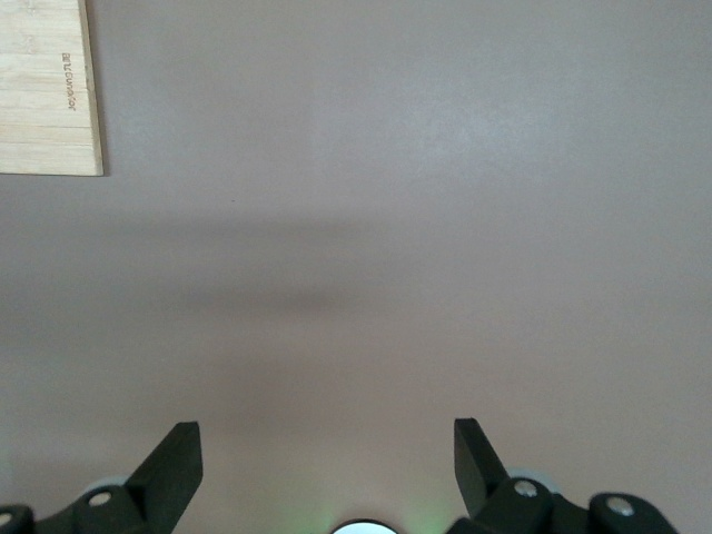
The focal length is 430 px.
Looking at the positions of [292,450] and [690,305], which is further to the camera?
[292,450]

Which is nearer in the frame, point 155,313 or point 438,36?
point 438,36

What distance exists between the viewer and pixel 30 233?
63.0cm

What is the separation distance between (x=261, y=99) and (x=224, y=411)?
18.48 inches

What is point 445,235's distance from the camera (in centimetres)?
58.9

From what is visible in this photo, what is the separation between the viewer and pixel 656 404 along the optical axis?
62.3cm

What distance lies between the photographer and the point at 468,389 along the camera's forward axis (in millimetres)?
639

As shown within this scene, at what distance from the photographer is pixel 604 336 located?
1.986 feet

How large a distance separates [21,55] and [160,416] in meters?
0.55

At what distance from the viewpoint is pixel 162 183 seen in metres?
0.60

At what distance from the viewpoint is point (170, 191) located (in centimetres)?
60.3

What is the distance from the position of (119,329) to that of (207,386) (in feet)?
0.53

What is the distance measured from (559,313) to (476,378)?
5.91 inches

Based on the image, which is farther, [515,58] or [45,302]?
[45,302]

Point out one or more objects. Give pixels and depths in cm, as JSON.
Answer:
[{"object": "board", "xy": [43, 89], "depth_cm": 56.4}]

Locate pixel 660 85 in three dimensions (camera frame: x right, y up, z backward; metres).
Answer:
(0.372, 0.227, -0.527)

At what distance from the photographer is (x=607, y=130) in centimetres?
54.3

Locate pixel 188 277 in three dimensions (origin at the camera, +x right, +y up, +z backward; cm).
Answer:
(-25.0, -1.3, -63.0)
